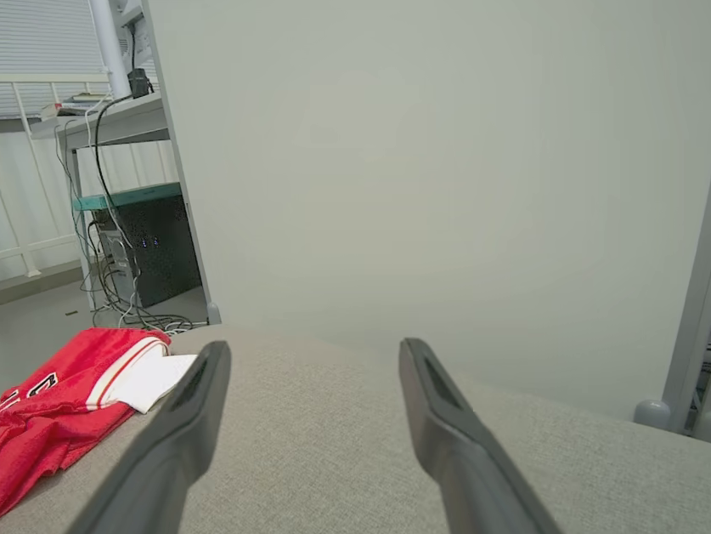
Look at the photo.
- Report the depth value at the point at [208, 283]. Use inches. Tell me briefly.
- The camera sees the point at [208, 283] at a depth of 41.4 inches.
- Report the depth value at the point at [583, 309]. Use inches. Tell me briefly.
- The camera sees the point at [583, 309] at a depth of 23.5 inches.
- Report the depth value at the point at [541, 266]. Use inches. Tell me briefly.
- The camera sees the point at [541, 266] at a depth of 24.0 inches.
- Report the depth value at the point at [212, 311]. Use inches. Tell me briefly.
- The camera sees the point at [212, 311] at a depth of 41.9 inches.
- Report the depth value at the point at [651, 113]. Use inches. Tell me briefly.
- The camera sees the point at [651, 113] at a depth of 19.7 inches.
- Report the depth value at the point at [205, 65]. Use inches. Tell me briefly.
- The camera sees the point at [205, 65] at a depth of 33.1 inches.
